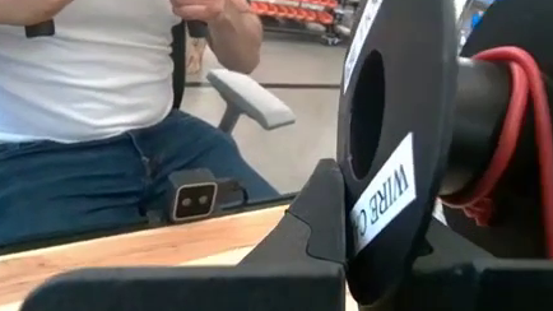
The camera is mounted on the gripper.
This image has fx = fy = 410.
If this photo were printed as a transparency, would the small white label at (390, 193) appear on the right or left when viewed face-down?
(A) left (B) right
A

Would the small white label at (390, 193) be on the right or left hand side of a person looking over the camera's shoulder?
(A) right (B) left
A

